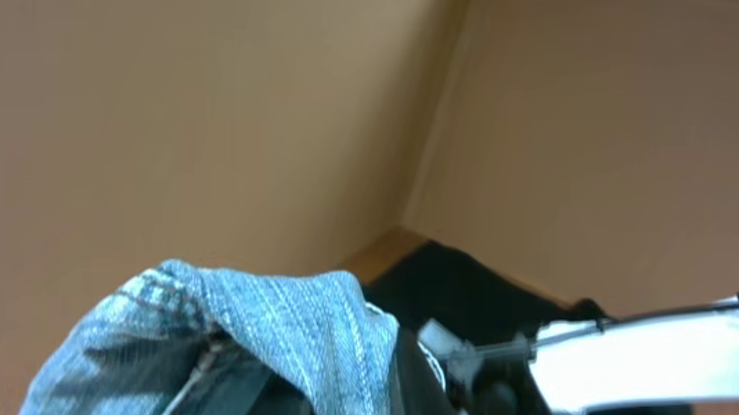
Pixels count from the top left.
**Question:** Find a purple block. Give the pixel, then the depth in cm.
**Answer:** I can't see the purple block here.

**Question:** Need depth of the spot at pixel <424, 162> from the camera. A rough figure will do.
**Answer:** 104 cm

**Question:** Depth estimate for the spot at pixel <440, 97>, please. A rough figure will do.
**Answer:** 96 cm

